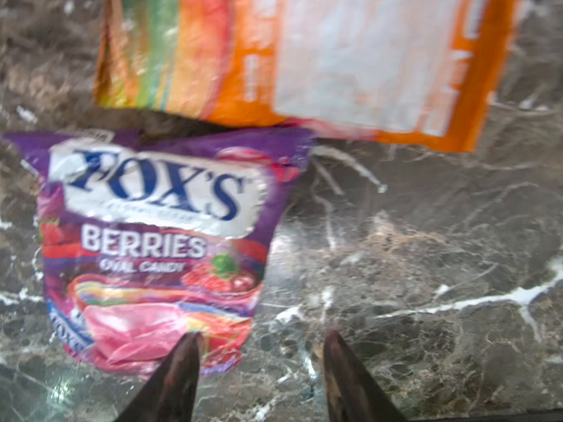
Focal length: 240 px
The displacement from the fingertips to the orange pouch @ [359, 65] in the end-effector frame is 4 cm to the right, 9 cm up and 4 cm forward.
